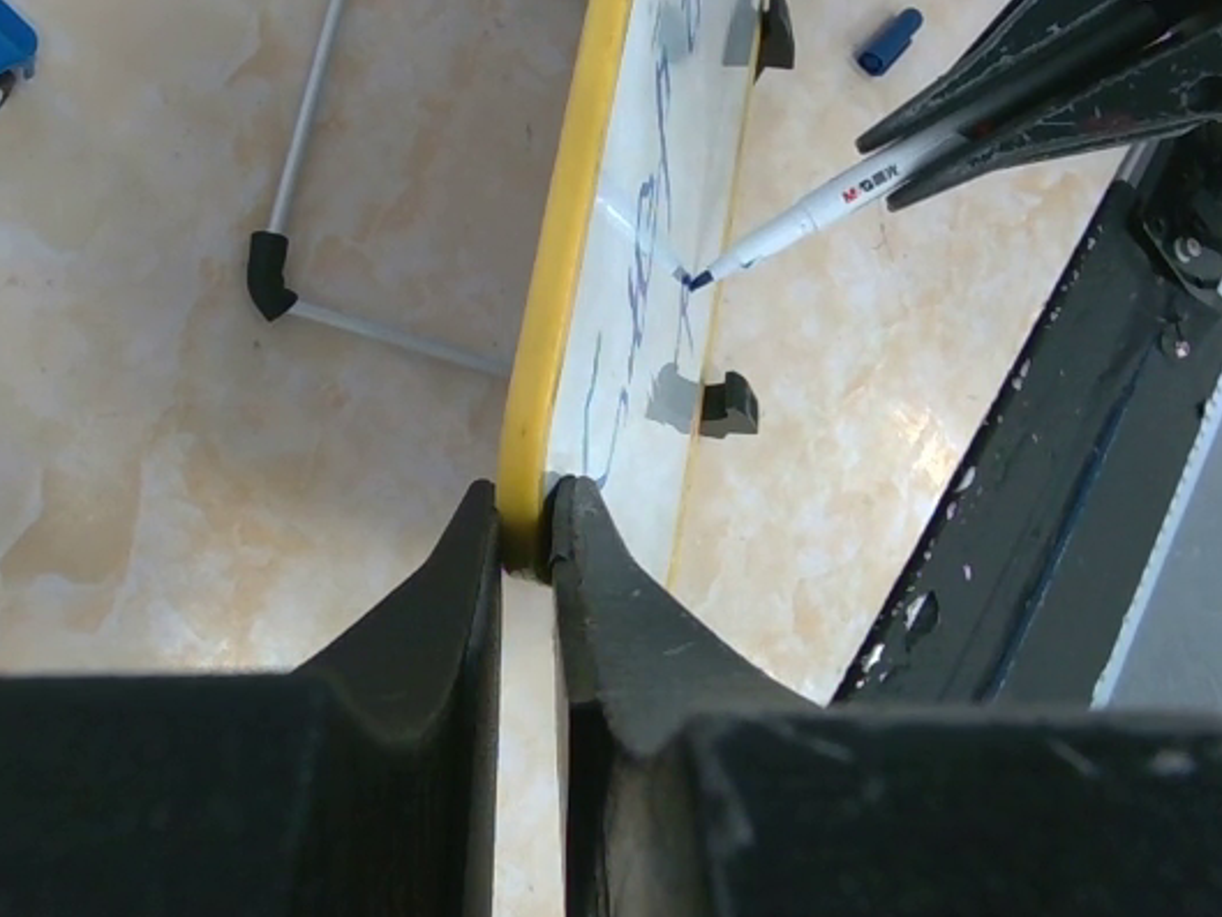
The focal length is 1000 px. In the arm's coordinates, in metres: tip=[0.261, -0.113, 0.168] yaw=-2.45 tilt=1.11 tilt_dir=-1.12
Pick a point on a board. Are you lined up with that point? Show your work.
Board: pixel (585, 315)
Where the gripper would land if lowered straight down: (292, 533)
Offset right in the picture ≈ 0.000 m
Offset up in the picture ≈ 0.026 m
Picture right, in the arm's axes = (cos(yaw), sin(yaw)) = (cos(-2.45), sin(-2.45)) = (-0.770, -0.638)
Picture up, in the arm's axes = (-sin(yaw), cos(yaw)) = (0.638, -0.770)
Move = offset right × picture right + offset up × picture up = 0.000 × (-0.770, -0.638) + 0.026 × (0.638, -0.770) = (0.017, -0.020) m
New position = tip + move = (0.261, -0.113) + (0.017, -0.020) = (0.278, -0.133) m
Length of the move = √(0.017² + (-0.020)²) = 0.026 m
Lined up (within 0.02 m)? 0.026 ≥ 0.02, so no
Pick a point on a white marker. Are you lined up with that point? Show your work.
White marker: pixel (872, 179)
Where the gripper would land if lowered straight down: (292, 533)
Offset right in the picture ≈ 0.115 m
Offset up in the picture ≈ 0.088 m
Picture right, in the arm's axes = (cos(yaw), sin(yaw)) = (cos(-2.45), sin(-2.45)) = (-0.770, -0.638)
Picture up, in the arm's axes = (-sin(yaw), cos(yaw)) = (0.638, -0.770)
Move = offset right × picture right + offset up × picture up = 0.115 × (-0.770, -0.638) + 0.088 × (0.638, -0.770) = (-0.032, -0.141) m
New position = tip + move = (0.261, -0.113) + (-0.032, -0.141) = (0.229, -0.254) m
Length of the move = √((-0.032)² + (-0.141)²) = 0.145 m
Lined up (within 0.02 m)? 0.145 ≥ 0.02, so no
